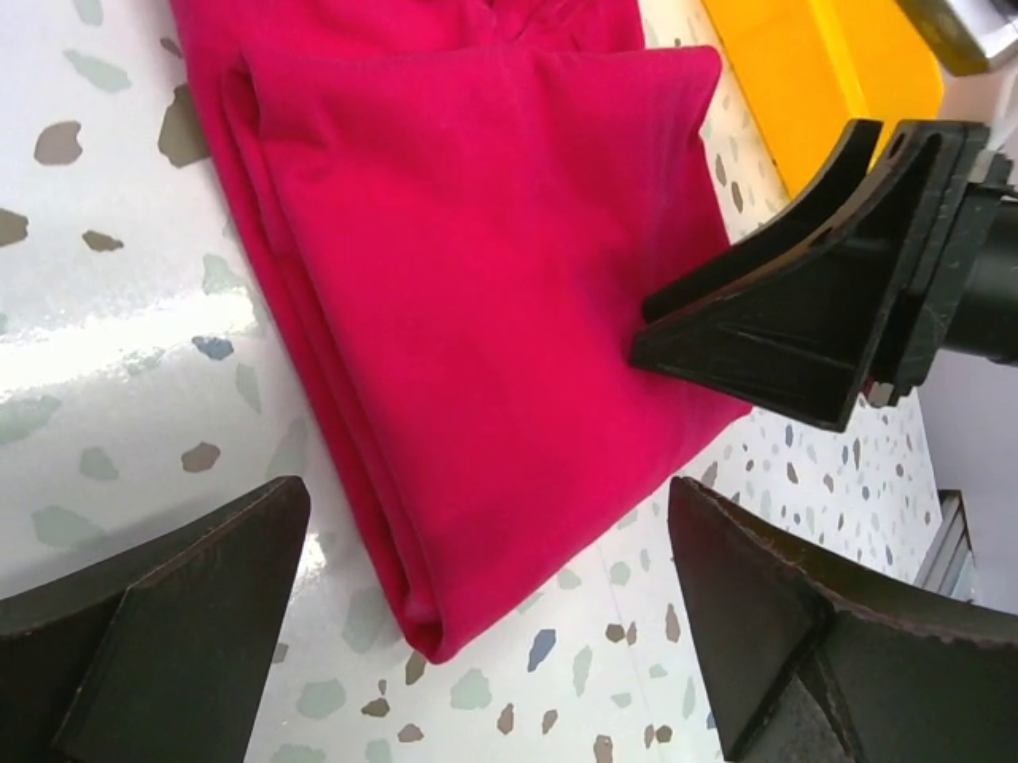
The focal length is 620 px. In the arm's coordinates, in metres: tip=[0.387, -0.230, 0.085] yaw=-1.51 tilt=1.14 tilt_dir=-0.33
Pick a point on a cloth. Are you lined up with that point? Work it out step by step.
Cloth: at (465, 182)
Going straight down, the gripper lands at: (384, 487)
Gap right in the image ~ 0.023 m
Gap up in the image ~ 0.103 m
Image right, in the arm's axes = (cos(yaw), sin(yaw)) = (cos(-1.51), sin(-1.51)) = (0.061, -0.998)
Image up, in the arm's axes = (-sin(yaw), cos(yaw)) = (0.998, 0.061)
Move = gap right * image right + gap up * image up = 0.023 * (0.061, -0.998) + 0.103 * (0.998, 0.061) = (0.104, -0.017) m
New position = tip + move = (0.387, -0.230) + (0.104, -0.017) = (0.491, -0.247) m
Length of the move = sqrt(0.104**2 + (-0.017)**2) = 0.105 m
Lined up (within 0.02 m)? 0.105 >= 0.02, so no
